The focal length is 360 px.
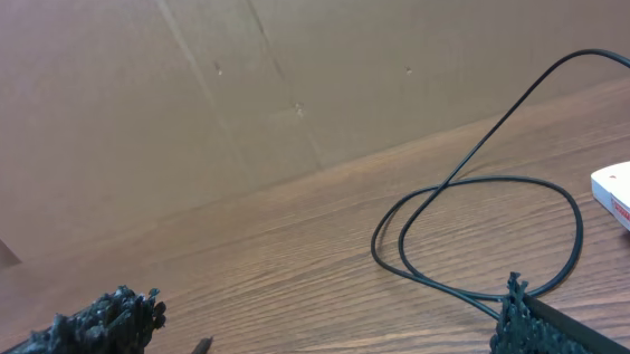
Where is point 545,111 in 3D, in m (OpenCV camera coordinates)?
(0.339, -0.097, 0.517)

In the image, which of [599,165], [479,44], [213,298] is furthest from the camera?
[479,44]

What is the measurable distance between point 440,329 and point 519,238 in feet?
0.397

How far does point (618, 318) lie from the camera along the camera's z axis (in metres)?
0.236

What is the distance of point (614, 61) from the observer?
1.681 feet

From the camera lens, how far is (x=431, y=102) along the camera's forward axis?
581 millimetres

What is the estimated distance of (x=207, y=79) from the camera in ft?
2.055

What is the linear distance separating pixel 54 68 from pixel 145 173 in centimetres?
24.1

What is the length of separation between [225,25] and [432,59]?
333mm

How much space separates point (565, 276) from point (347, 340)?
0.185m

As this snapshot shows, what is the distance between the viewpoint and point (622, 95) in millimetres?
467

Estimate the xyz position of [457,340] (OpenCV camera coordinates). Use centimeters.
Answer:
(10.9, 12.4, 27.2)

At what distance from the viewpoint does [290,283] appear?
41.6cm

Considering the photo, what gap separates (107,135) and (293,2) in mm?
440

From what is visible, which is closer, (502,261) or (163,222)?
(502,261)

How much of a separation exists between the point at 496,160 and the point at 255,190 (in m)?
0.431

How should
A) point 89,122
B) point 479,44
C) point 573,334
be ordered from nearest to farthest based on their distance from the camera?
point 573,334 < point 479,44 < point 89,122

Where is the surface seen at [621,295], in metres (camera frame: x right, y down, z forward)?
(0.218, 0.084, 0.248)

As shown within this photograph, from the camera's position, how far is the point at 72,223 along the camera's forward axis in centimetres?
83.0

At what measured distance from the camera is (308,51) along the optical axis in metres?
0.578

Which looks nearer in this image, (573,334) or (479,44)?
(573,334)

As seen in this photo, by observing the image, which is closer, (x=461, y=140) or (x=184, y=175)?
(x=461, y=140)

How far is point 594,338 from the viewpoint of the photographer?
0.213ft
